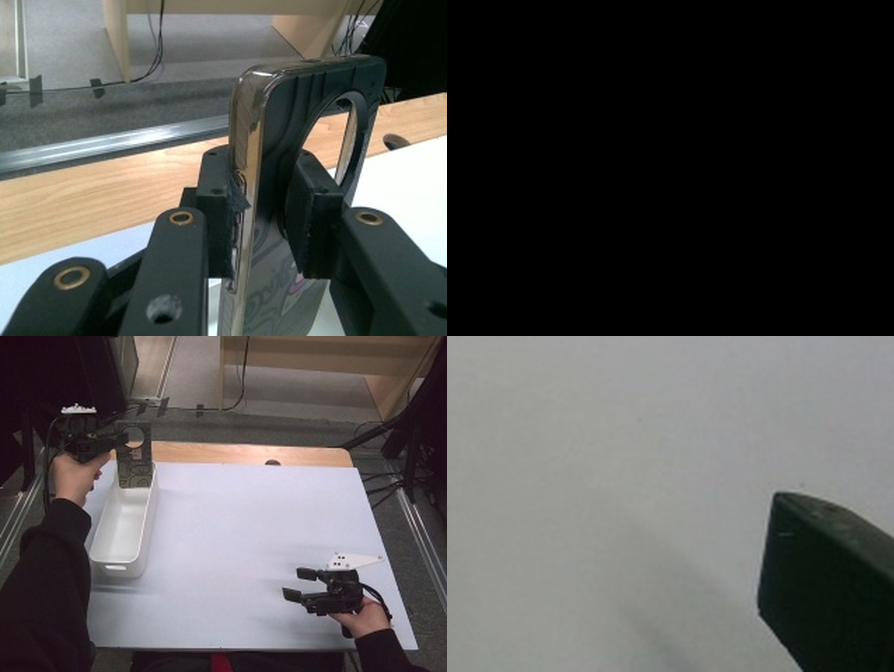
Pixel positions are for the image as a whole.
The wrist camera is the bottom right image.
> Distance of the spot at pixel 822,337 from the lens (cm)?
22.4
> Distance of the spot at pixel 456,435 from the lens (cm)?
23.3
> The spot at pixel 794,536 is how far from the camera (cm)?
10.4
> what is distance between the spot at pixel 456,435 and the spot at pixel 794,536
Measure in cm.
17.8
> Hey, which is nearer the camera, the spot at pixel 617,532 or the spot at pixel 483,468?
spot at pixel 617,532
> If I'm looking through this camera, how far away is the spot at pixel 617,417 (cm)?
22.0
